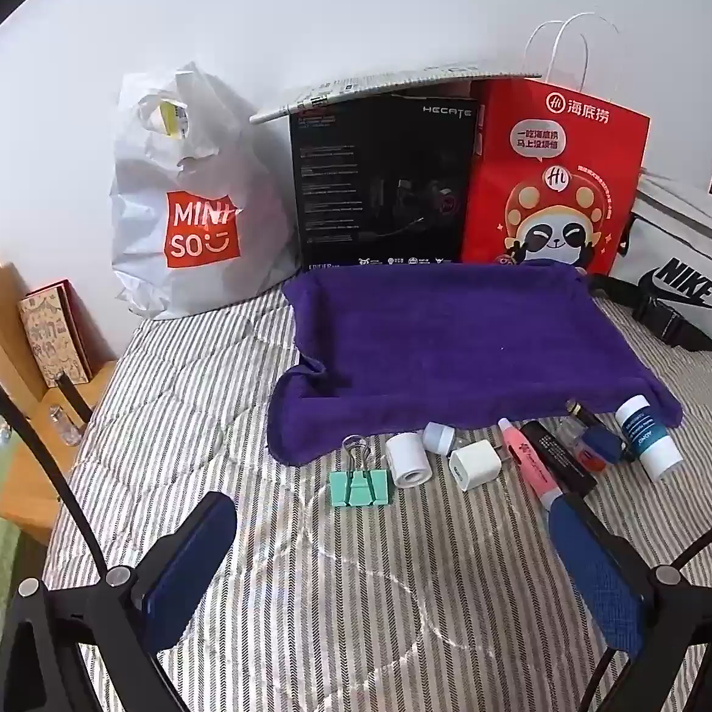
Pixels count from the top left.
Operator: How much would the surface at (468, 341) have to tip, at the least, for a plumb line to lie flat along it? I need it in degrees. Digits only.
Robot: 90
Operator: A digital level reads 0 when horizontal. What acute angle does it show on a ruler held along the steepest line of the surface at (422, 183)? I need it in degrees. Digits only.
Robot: 90
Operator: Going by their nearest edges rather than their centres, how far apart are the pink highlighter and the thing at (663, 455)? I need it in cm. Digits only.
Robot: 8.8
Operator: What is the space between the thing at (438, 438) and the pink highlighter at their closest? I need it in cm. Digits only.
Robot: 4.6
